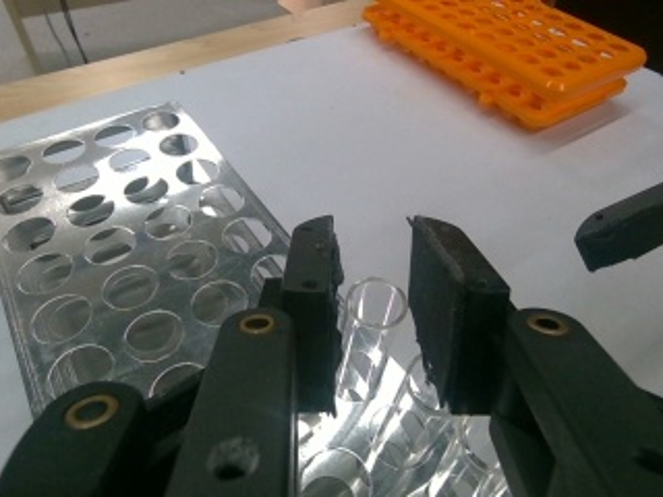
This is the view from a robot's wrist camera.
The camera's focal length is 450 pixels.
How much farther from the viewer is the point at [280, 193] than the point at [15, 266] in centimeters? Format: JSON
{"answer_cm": 14.2}
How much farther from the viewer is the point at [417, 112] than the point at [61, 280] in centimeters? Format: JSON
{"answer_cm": 22.0}
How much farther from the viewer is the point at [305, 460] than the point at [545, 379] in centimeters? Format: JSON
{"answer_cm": 4.8}
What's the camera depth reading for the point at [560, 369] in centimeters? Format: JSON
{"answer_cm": 6.3}
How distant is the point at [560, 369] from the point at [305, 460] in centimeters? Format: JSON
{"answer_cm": 6.9}
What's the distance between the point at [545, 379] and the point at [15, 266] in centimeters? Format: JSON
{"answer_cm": 17.9}
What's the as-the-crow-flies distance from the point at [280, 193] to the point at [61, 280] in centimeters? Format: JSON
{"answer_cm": 16.6}
